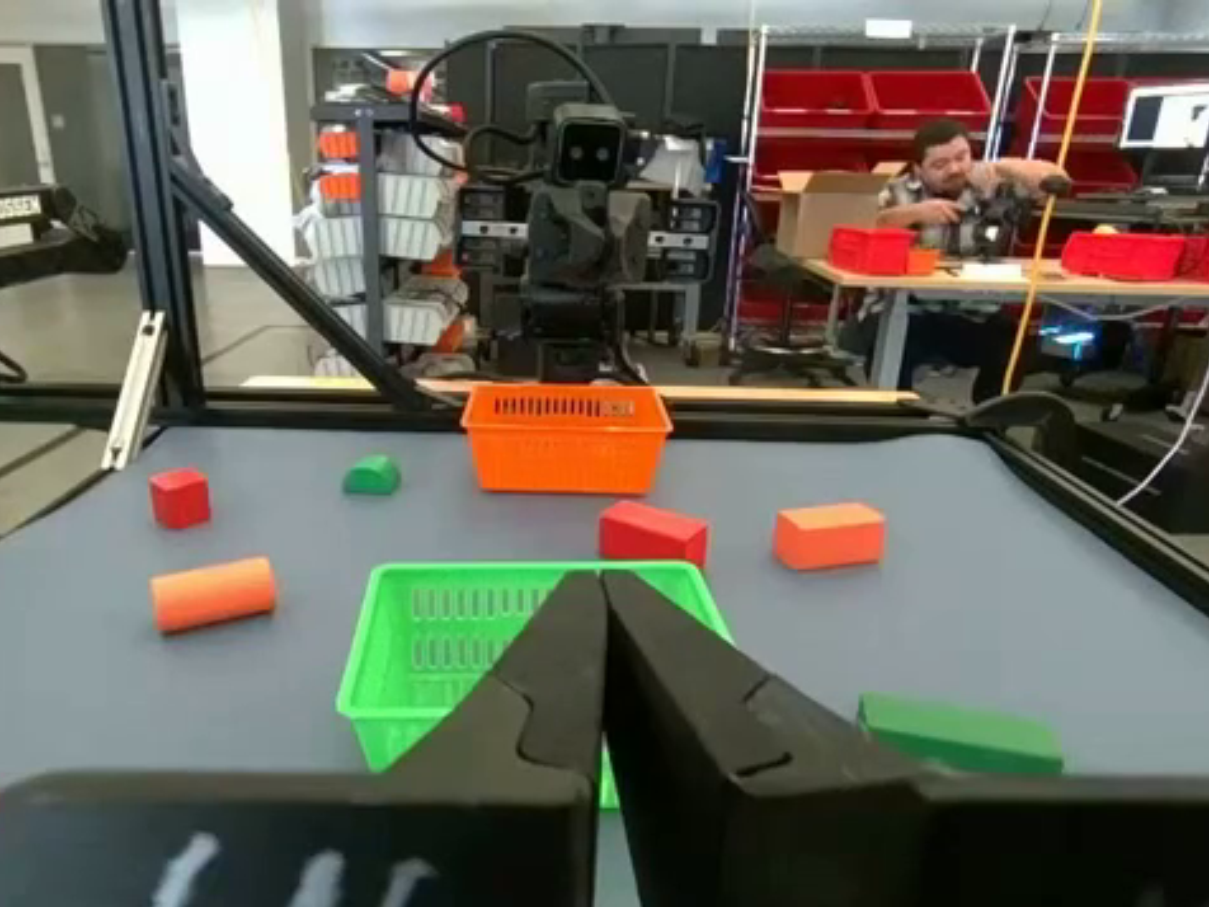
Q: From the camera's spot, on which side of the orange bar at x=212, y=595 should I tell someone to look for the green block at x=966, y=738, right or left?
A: Right.
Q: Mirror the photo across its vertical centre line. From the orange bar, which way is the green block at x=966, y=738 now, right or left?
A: Left.
